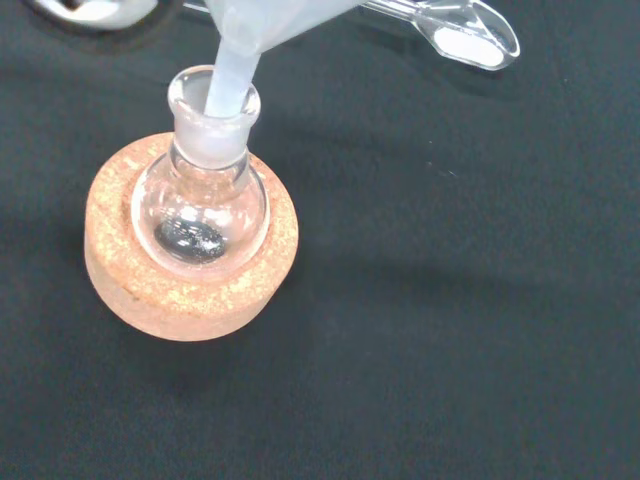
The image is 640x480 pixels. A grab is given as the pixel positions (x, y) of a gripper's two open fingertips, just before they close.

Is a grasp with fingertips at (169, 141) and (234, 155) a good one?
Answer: No

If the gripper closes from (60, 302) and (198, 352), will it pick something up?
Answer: No

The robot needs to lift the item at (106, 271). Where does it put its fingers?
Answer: [[129, 131], [270, 164]]

